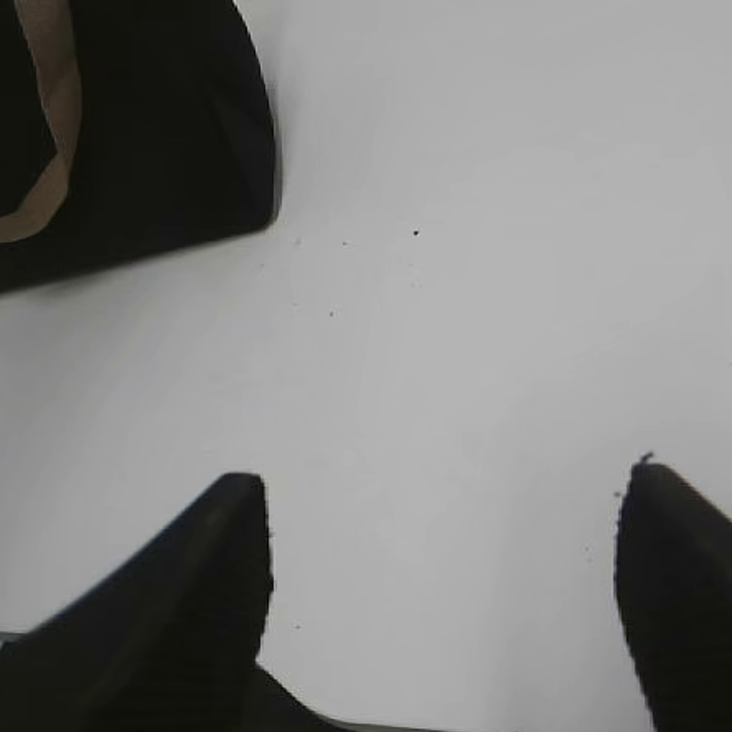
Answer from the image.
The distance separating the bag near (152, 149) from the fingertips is 15 inches.
